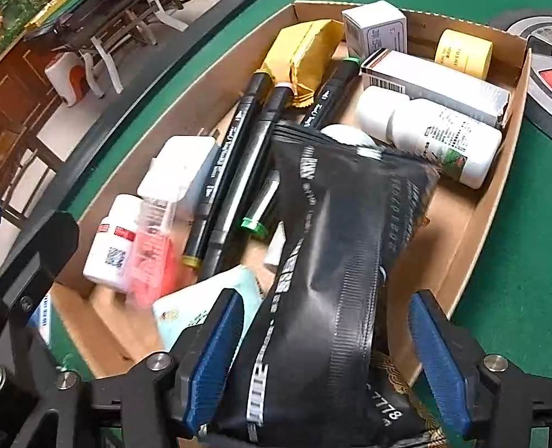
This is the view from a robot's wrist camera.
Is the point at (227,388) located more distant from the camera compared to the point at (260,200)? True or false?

false

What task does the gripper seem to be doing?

Picking or placing a black package

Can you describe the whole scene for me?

A gripper with blue pads is over an open cardboard box on a green surface, with a shiny black package between its fingers. The box also holds dark markers, white bottles, small cartons and a yellow packet. Some furniture can be seen on a brown floor in the top left corner.

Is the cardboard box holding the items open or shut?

The cardboard box is open at the top.

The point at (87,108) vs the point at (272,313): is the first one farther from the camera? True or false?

true

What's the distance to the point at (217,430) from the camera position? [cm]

8.8

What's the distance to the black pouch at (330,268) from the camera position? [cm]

10.2

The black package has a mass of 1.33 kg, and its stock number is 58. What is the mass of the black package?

1.33 kg

